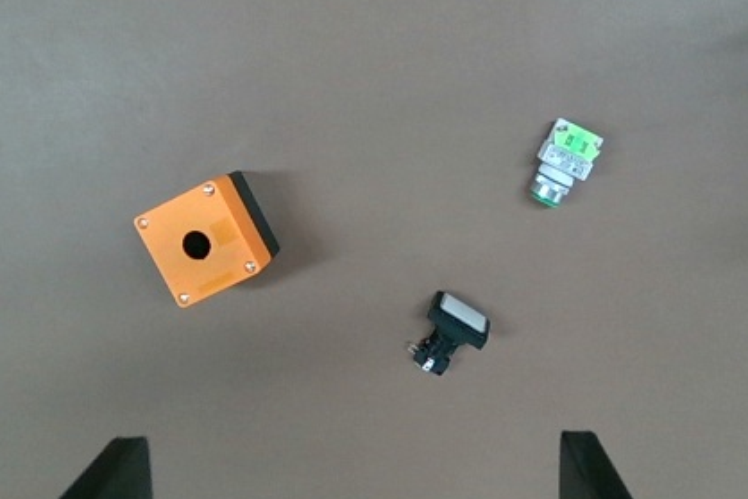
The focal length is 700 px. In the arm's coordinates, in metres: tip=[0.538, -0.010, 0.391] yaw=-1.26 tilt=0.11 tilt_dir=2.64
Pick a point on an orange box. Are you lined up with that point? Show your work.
Orange box: at (204, 238)
Spot straight below the gripper: (429, 184)
Error right in the picture ~ -0.168 m
Error up in the picture ~ -0.031 m
Picture right, in the arm's axes = (cos(yaw), sin(yaw)) = (cos(-1.26), sin(-1.26)) = (0.306, -0.952)
Picture up, in the arm's axes = (-sin(yaw), cos(yaw)) = (0.952, 0.306)
Move = error right * picture right + error up * picture up = -0.168 * (0.306, -0.952) + (-0.031) * (0.952, 0.306) = (-0.081, 0.150) m
New position = tip + move = (0.538, -0.010) + (-0.081, 0.150) = (0.457, 0.140) m
Distance to move = sqrt((-0.081)**2 + 0.150**2) = 0.170 m
Lined up (within 0.02 m)? 0.170 >= 0.02, so no
